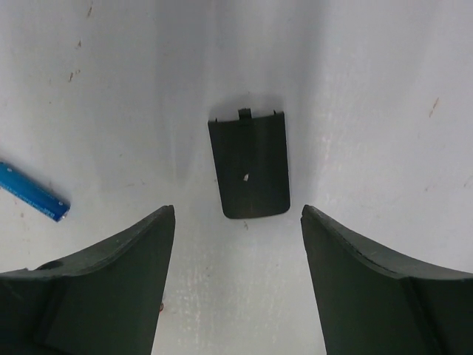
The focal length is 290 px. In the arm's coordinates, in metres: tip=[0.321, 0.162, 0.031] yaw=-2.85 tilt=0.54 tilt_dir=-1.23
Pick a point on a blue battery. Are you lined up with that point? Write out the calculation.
Blue battery: pixel (13, 181)
Where the gripper would land: (238, 204)
Error right in the image ≈ -0.120 m
Error up in the image ≈ 0.014 m
Image right, in the arm's axes = (cos(yaw), sin(yaw)) = (cos(-2.85), sin(-2.85)) = (-0.958, -0.287)
Image up, in the arm's axes = (-sin(yaw), cos(yaw)) = (0.287, -0.958)
Move = error right × image right + error up × image up = -0.120 × (-0.958, -0.287) + 0.014 × (0.287, -0.958) = (0.119, 0.021) m
New position = tip + move = (0.321, 0.162) + (0.119, 0.021) = (0.440, 0.183) m
Distance to move = √(0.119² + 0.021²) = 0.121 m
Lined up (within 0.02 m)? 0.121 ≥ 0.02, so no
